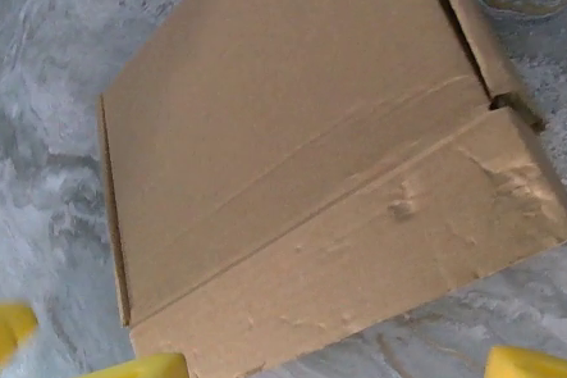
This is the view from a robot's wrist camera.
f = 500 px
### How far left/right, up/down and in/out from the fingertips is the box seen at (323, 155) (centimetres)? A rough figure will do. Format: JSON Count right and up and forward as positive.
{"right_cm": 0, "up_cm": 1, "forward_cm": 9}

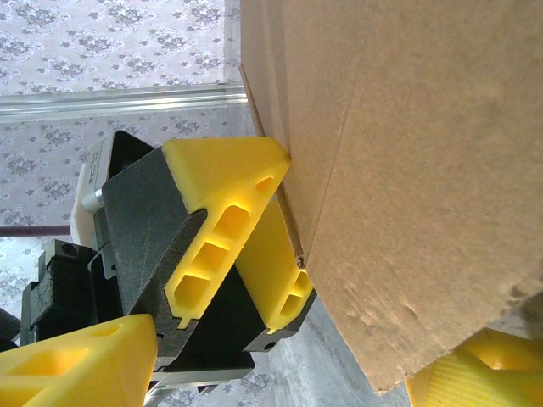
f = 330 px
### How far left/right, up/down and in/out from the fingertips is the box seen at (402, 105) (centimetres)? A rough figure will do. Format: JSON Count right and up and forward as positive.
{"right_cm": 2, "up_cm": 6, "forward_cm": -2}

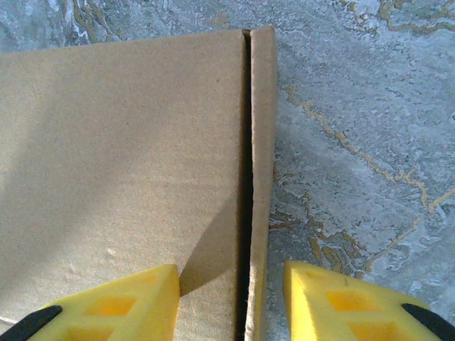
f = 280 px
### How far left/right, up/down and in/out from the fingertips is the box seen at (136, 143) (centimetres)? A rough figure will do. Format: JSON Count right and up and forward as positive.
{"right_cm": -4, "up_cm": 3, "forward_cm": 4}

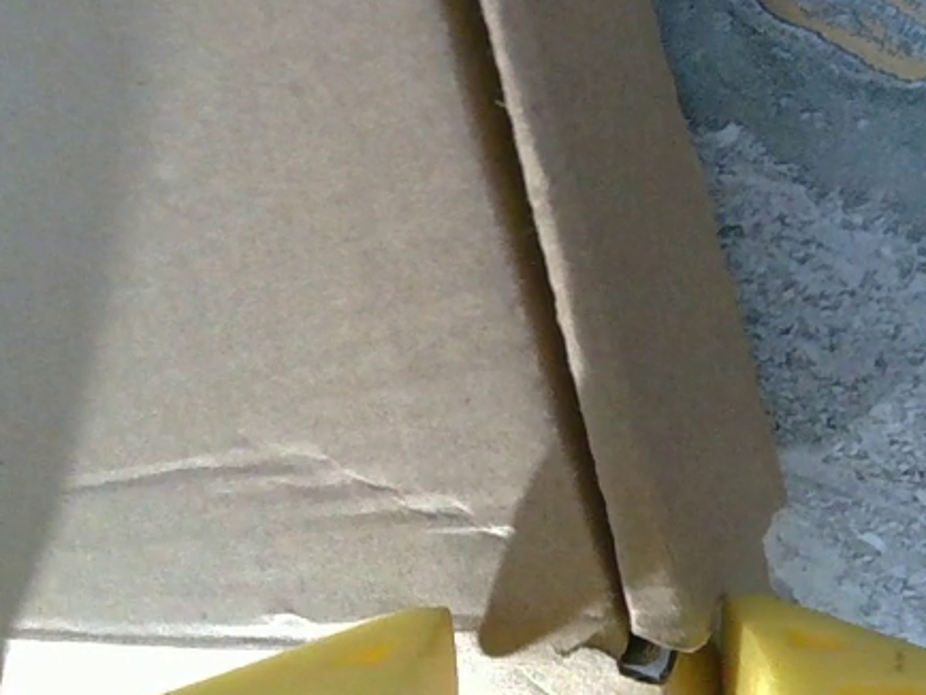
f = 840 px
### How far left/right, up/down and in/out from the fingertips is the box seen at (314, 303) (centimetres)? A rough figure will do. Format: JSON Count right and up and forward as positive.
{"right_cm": -4, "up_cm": 3, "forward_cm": 4}

